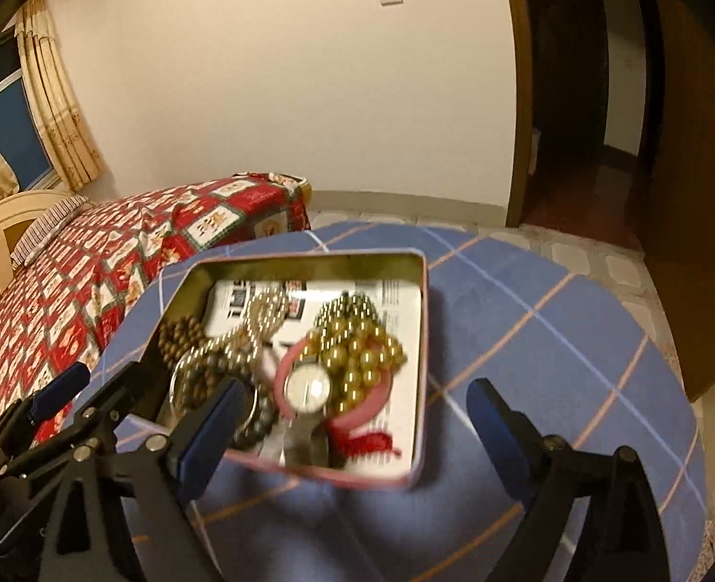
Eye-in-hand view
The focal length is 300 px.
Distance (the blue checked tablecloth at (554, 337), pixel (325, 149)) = 135 centimetres
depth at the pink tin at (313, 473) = 11 centimetres
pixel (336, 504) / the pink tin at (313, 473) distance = 5 centimetres
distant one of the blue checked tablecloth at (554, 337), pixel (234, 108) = Pixel (234, 108)
